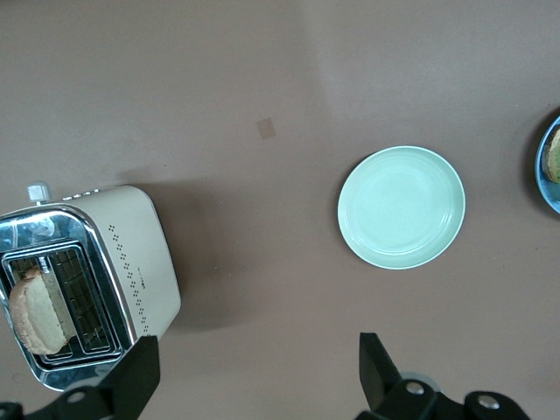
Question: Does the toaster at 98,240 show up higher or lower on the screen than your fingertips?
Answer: higher

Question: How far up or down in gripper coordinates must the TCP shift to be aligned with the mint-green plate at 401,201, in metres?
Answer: up by 0.05 metres

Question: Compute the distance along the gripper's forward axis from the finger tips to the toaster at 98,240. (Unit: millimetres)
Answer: about 237 millimetres

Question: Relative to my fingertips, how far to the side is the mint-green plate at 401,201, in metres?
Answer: right by 0.20 metres

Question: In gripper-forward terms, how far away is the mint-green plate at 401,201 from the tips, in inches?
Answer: about 15 inches

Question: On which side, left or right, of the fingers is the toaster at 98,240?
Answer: left

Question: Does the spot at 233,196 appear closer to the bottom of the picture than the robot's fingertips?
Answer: no

